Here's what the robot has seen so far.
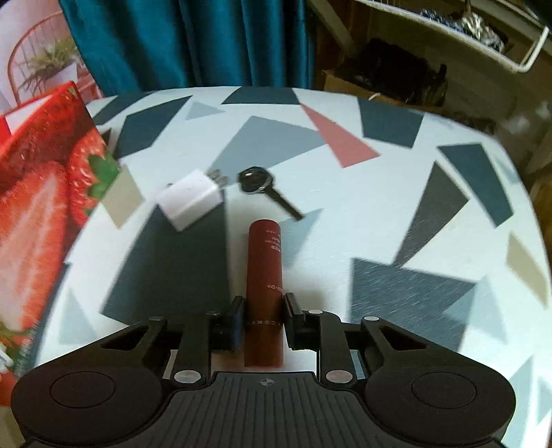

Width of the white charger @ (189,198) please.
50mm
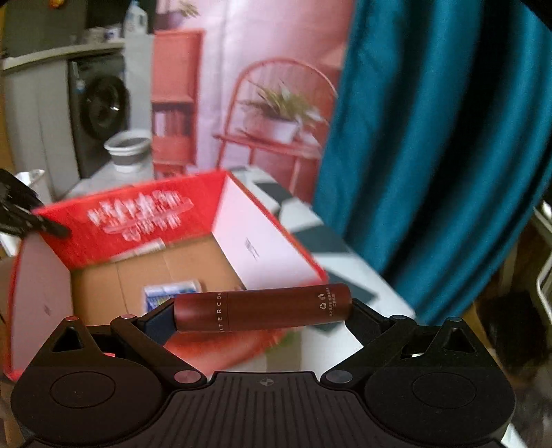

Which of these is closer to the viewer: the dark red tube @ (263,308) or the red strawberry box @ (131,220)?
The dark red tube
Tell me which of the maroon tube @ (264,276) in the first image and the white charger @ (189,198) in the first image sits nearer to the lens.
The maroon tube
